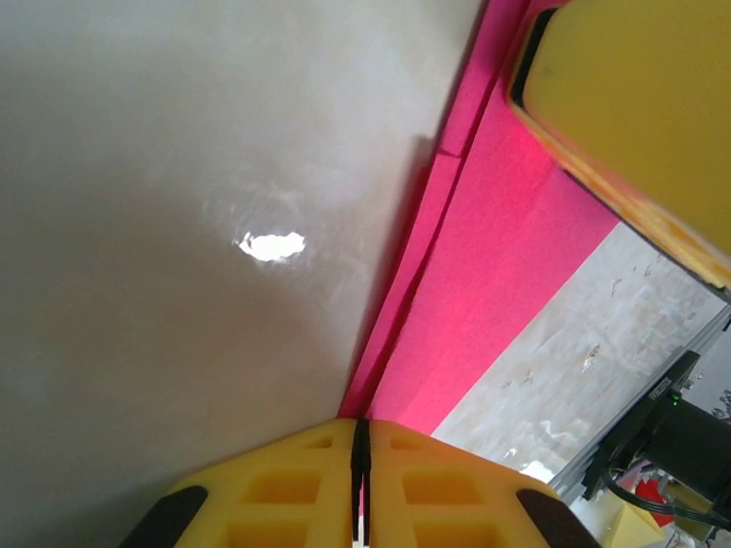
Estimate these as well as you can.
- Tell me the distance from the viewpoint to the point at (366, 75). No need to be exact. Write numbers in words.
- fifty-nine millimetres
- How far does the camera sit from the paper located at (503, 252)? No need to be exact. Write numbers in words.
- ninety-nine millimetres
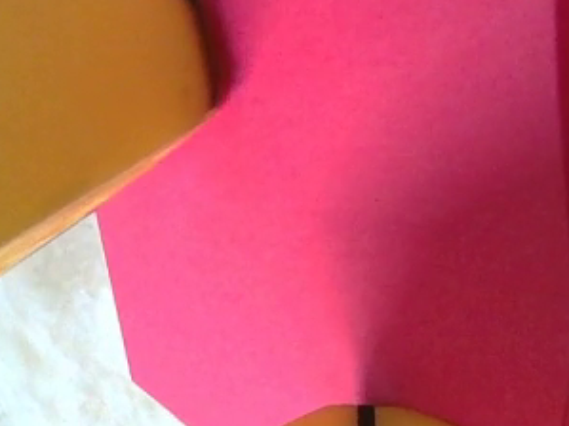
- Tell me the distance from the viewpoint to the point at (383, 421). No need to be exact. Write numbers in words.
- eighty-six millimetres
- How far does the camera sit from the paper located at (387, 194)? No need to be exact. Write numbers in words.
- seventy-seven millimetres
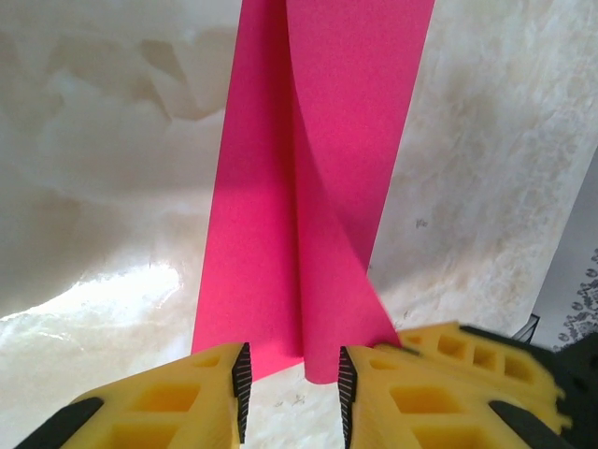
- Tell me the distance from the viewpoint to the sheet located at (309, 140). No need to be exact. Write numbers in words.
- one hundred forty-two millimetres
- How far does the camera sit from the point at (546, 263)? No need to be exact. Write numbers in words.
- five hundred twenty-two millimetres
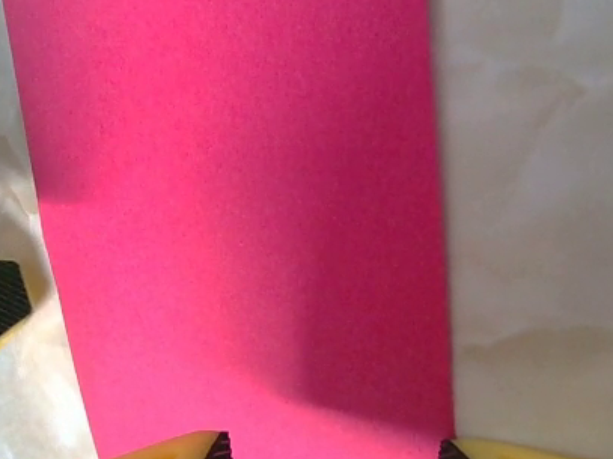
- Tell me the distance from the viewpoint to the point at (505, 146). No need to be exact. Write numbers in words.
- seventy-three millimetres
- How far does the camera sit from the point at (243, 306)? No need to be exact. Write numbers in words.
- one hundred ten millimetres
